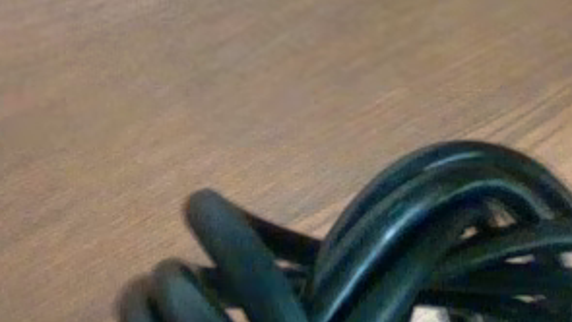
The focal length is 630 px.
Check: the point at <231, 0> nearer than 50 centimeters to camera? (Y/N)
Y
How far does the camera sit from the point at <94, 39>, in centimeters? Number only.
30.9
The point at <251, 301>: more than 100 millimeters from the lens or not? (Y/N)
N
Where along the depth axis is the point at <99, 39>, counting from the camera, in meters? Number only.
0.310
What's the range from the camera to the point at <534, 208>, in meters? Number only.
0.105
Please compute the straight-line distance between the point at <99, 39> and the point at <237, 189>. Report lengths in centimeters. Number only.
9.8
